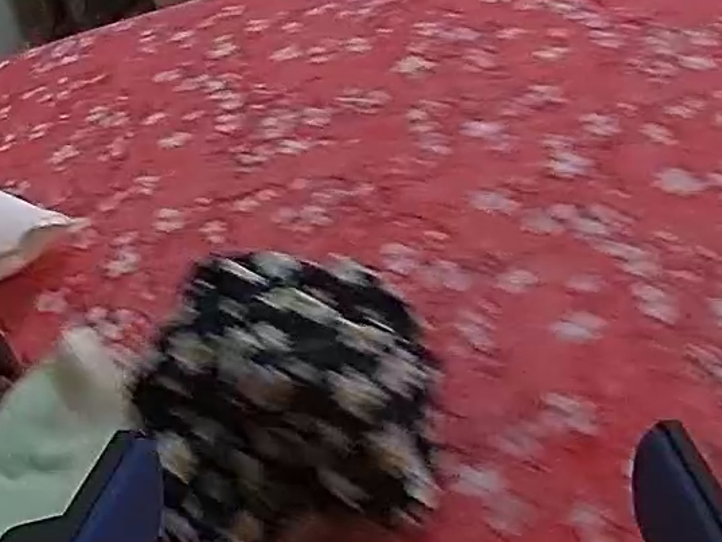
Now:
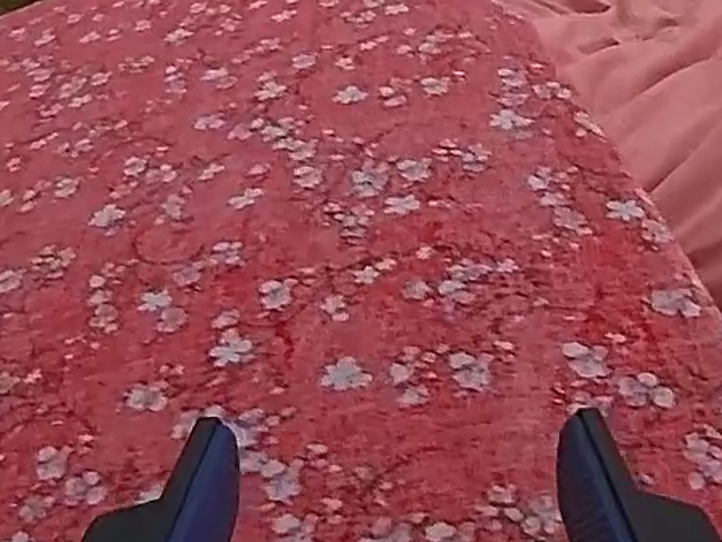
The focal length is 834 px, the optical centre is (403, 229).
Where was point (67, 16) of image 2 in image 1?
[247, 21]
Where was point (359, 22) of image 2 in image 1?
[656, 74]
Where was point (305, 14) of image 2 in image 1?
[580, 54]
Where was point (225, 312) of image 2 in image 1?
[585, 505]
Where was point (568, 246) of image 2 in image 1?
out of view
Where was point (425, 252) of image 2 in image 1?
out of view
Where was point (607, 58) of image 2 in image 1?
out of view
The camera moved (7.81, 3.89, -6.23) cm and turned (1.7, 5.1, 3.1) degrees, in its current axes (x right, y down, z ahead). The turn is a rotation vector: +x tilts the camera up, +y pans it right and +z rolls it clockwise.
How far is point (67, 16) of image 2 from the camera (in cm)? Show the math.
Same point in image 1: (247, 21)
Lens distortion: too large to triangulate
Estimated depth ≈ 42.7 cm
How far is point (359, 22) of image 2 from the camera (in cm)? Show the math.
Same point in image 1: (656, 74)
Lens distortion: too large to triangulate
Estimated depth ≈ 34.7 cm
